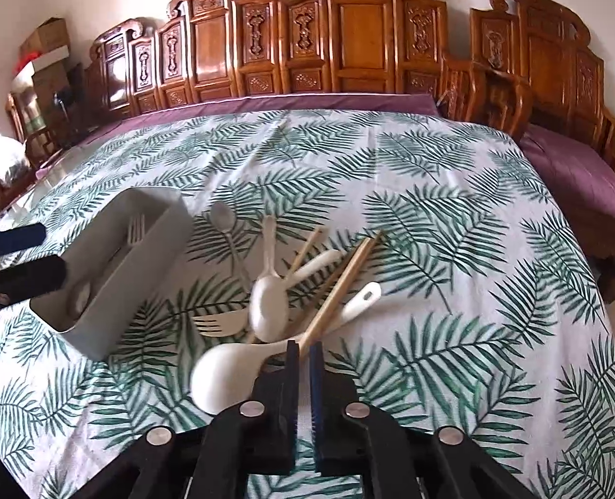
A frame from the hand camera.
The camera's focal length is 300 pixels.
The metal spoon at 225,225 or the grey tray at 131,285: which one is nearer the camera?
the grey tray
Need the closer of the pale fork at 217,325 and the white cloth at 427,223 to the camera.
the pale fork
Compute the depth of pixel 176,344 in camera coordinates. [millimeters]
229 mm
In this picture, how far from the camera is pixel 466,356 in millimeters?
198 mm
